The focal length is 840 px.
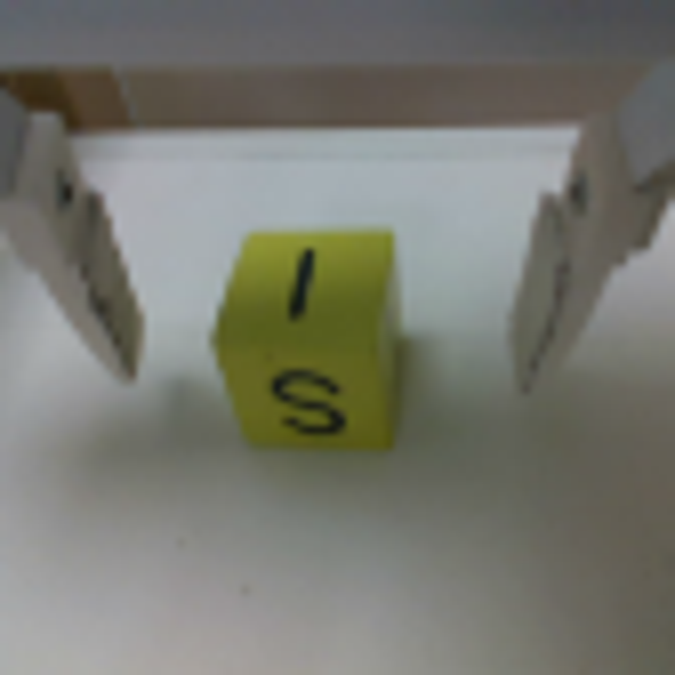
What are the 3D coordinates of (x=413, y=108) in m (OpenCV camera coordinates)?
(0.021, -0.071, 0.262)

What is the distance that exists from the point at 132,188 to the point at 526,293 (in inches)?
5.16

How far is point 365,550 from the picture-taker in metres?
0.172

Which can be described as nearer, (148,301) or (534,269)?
(534,269)

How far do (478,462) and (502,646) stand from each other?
0.040 meters

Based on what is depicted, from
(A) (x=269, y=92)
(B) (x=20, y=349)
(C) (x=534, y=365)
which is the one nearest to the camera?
(C) (x=534, y=365)

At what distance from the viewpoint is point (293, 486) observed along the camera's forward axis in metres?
0.184

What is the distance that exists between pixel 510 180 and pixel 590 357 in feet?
0.214

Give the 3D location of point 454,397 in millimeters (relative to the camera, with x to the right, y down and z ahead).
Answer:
(25, 14, 194)

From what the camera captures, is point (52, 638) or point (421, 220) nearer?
point (52, 638)

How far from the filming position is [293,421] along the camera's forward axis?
18.1 cm

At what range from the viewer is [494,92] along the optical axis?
0.840ft

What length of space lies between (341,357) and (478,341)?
5.2 cm

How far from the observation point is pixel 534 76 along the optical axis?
9.89 inches

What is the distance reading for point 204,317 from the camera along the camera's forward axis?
0.218m

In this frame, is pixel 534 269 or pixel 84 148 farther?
pixel 84 148

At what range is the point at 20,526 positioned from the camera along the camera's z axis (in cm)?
18.5

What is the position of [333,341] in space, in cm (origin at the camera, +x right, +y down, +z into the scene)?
(-0.2, 0.1, 16.2)

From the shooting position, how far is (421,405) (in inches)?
7.60

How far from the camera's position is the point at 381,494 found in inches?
7.09

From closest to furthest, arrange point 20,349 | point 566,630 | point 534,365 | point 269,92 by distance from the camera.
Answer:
point 566,630 → point 534,365 → point 20,349 → point 269,92

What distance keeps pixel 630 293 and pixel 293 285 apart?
3.42 inches

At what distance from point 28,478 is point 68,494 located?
0.011 metres
